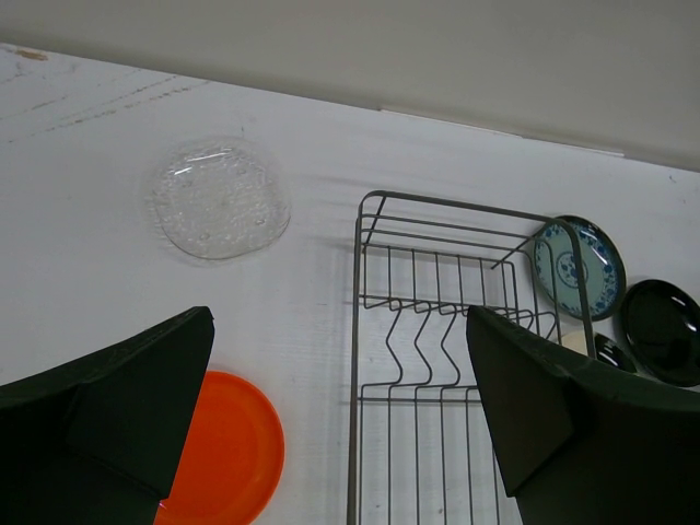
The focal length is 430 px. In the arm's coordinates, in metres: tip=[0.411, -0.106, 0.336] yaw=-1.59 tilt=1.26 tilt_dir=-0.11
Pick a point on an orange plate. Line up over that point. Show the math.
Orange plate: at (230, 470)
Where the gripper would land: (262, 389)
Gap right in the image ≈ -0.026 m
Gap up in the image ≈ -0.076 m
Image right, in the arm's axes = (cos(yaw), sin(yaw)) = (cos(-1.59), sin(-1.59)) = (-0.019, -1.000)
Image up, in the arm's axes = (-sin(yaw), cos(yaw)) = (1.000, -0.019)
Move = gap right × image right + gap up × image up = -0.026 × (-0.019, -1.000) + (-0.076) × (1.000, -0.019) = (-0.076, 0.027) m
New position = tip + move = (0.411, -0.106) + (-0.076, 0.027) = (0.335, -0.079) m
Distance to move = √((-0.076)² + 0.027²) = 0.081 m
Lined up before moving (within 0.02 m)? 0.081 ≥ 0.02, so no
